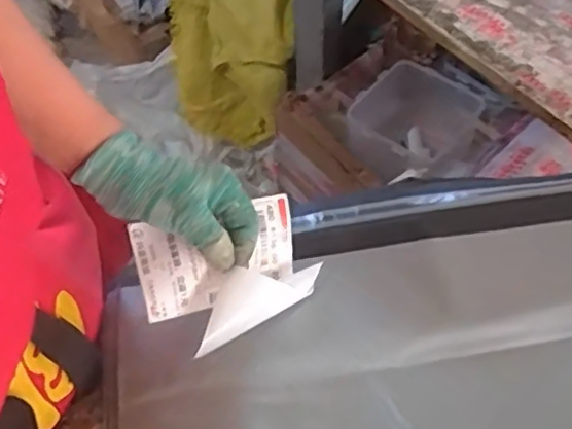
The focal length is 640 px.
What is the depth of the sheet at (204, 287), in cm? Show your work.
Edge pixels: (145, 304), (321, 264)
Real span ≈ 14.3 cm
Span in the image = √((321 − 145)² + (304 − 264)²) = 180 px
Distance from the camera = focal length × real span ÷ span in the image = 640 × 14.3 ÷ 180 = 50.8 cm
